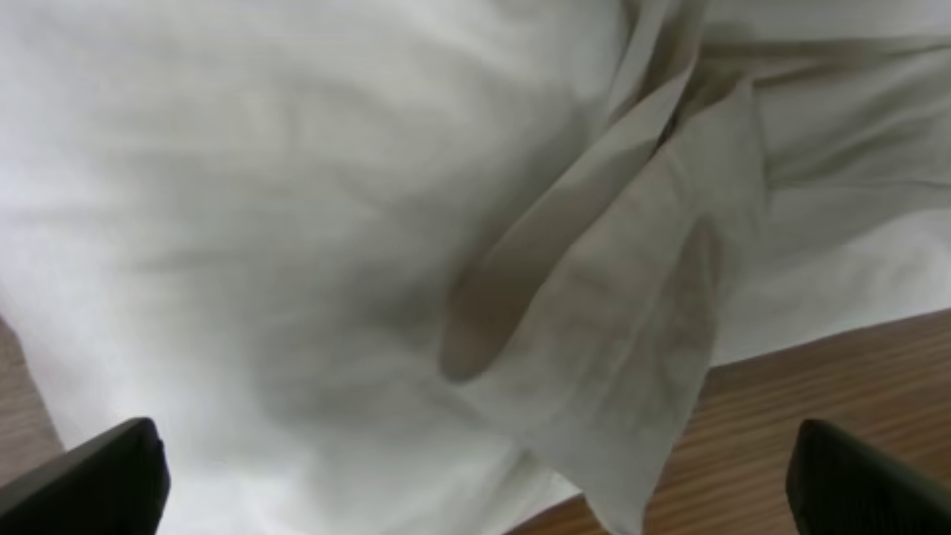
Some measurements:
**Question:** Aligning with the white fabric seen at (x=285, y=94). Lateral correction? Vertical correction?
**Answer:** 3.5 centimetres to the left, 4.1 centimetres up

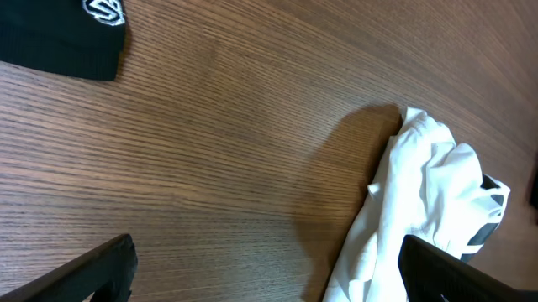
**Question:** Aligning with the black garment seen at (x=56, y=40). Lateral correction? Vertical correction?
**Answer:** 8.8 centimetres to the left, 6.4 centimetres up

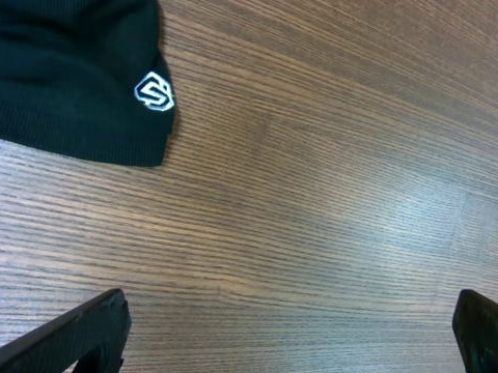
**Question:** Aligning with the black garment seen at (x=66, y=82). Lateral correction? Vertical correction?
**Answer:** 8.6 centimetres to the left, 5.2 centimetres up

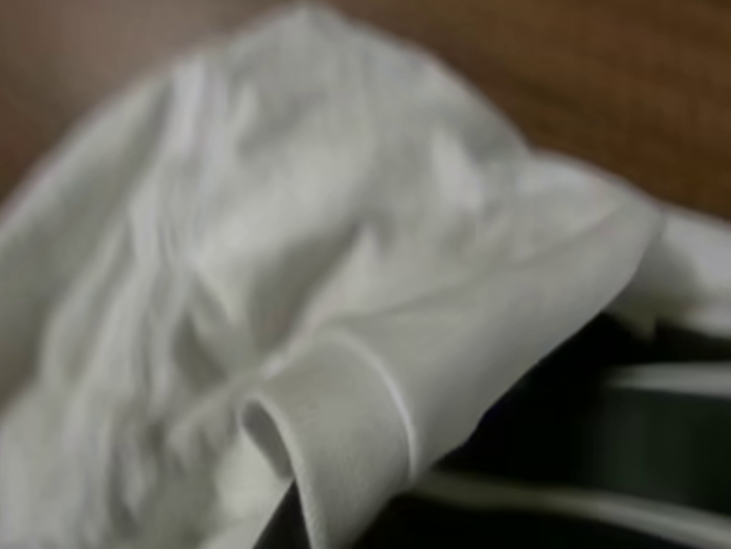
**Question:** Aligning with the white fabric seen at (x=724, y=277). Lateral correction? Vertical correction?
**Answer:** 9.2 centimetres to the right, 0.8 centimetres up

